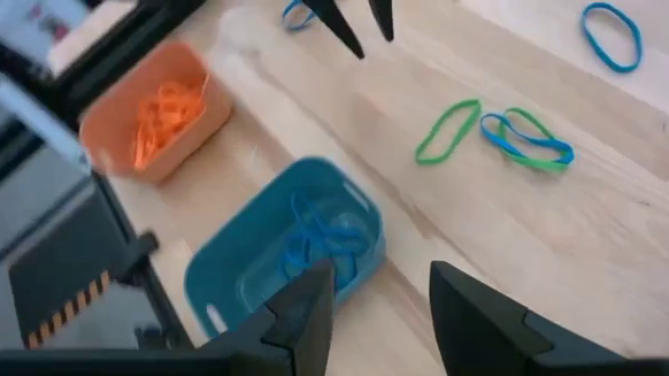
Suppose the orange basket @ x=170, y=64 gets bumped leftward in the photo. Does that move it toward the centre?
no
Relative to the orange basket @ x=170, y=64, is the camera's pointing error a rightward one?
yes
